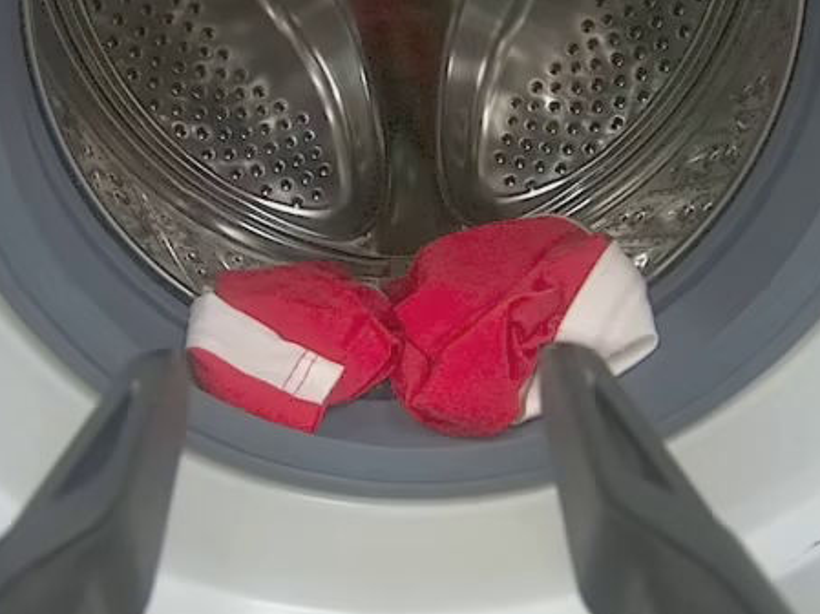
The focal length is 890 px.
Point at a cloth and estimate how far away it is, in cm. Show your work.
Pixel: (293, 335)
Endpoints: (196, 301), (387, 375)
Size in pixels = sqrt((387 - 196)^2 + (375 - 301)^2) = 205 px
True size ≈ 8.9 cm
Distance = focal length * true size / size in pixels = 890 * 8.9 / 205 = 38.6 cm
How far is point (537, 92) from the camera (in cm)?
64.6
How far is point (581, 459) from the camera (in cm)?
8.8
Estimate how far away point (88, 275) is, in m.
0.34
